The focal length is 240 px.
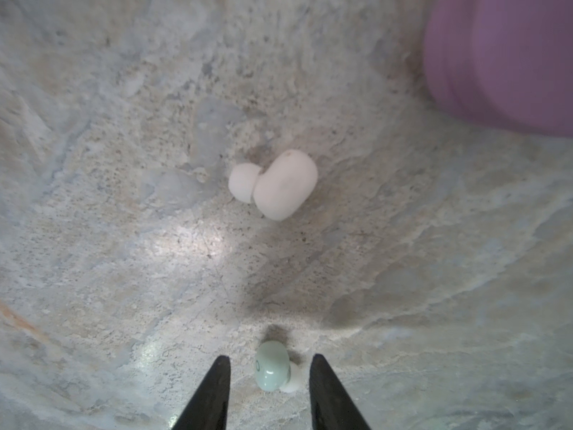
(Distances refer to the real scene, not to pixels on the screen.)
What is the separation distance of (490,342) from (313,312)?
81mm

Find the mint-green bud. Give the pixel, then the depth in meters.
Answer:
(271,372), 0.102 meters

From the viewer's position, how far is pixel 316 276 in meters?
0.099

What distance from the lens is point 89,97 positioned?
0.074 metres

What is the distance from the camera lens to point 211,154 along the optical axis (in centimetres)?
8.1

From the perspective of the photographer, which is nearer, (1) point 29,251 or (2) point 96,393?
(1) point 29,251

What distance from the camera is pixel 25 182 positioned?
0.083 metres

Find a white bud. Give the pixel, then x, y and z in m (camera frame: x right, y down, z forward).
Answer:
(277,184), at (-0.003, -0.008, 0.072)

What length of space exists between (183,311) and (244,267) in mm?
37

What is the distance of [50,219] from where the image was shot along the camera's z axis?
0.289 feet

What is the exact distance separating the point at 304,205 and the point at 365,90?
1.49 inches

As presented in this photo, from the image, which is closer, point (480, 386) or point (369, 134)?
point (369, 134)

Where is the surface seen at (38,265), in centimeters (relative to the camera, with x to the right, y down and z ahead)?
(-10.8, 2.0, 9.5)

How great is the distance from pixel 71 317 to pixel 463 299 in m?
0.176

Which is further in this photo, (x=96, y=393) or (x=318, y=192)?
(x=96, y=393)

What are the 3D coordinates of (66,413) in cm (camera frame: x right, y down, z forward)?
(-13.6, 11.5, 13.2)

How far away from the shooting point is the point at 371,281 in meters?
0.100

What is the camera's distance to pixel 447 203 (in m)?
0.089

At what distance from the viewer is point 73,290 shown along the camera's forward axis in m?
0.100
